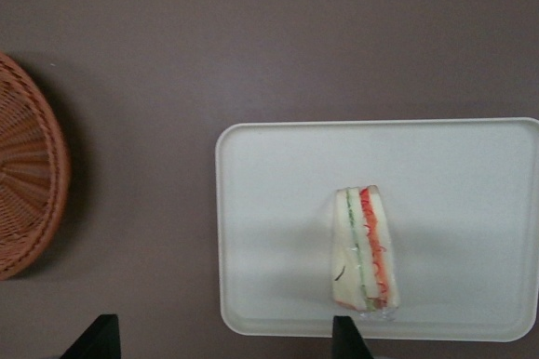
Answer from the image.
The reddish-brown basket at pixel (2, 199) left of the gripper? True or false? true
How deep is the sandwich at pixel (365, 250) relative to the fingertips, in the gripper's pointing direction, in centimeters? 25.1
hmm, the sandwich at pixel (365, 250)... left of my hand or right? right
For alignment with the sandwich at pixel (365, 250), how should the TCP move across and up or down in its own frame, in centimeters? 14.1 to the right, then 4.4 down
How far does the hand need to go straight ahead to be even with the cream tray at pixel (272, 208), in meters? 0.285
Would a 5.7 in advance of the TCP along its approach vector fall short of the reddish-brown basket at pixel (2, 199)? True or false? true
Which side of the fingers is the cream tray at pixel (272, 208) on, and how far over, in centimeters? 3.4 to the right
